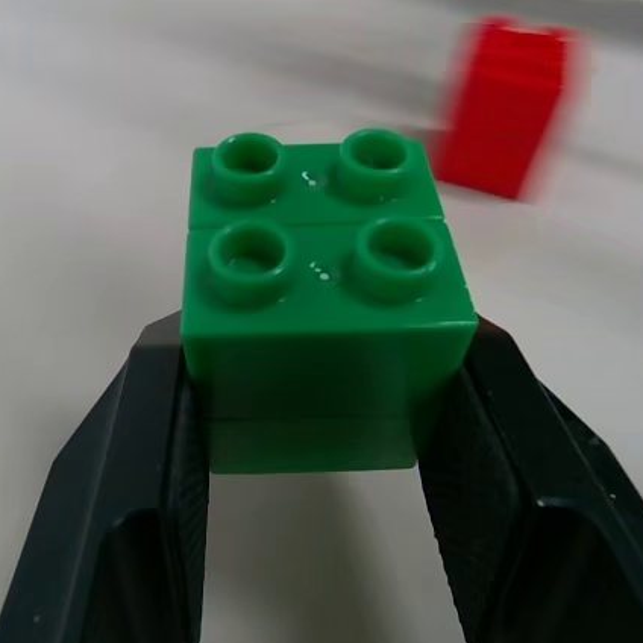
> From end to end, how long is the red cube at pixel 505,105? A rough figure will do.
5cm
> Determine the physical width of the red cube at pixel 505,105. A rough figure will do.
3cm
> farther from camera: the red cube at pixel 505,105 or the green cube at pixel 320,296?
the red cube
